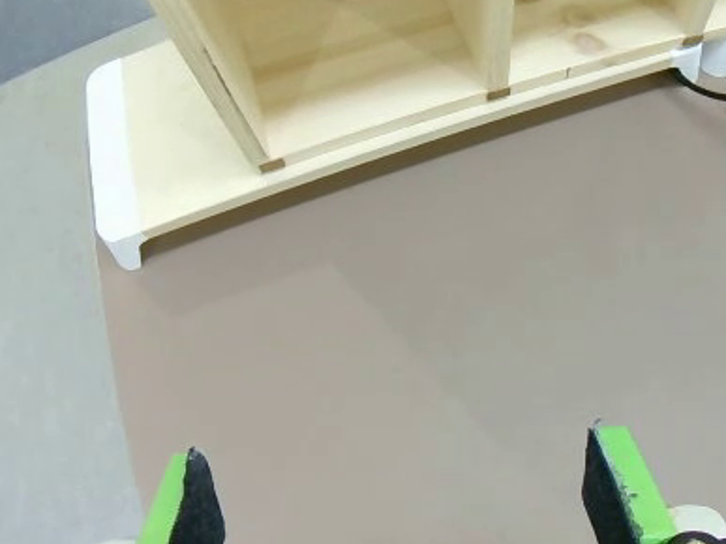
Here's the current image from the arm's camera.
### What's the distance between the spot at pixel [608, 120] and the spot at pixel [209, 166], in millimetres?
353 millimetres.

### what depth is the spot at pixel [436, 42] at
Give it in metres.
0.549 metres.

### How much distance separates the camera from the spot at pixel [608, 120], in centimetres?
57.4 centimetres.

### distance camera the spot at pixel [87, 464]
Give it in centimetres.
138.4 centimetres.

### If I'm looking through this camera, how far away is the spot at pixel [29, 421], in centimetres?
144.3 centimetres.

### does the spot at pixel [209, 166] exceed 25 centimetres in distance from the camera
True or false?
True.

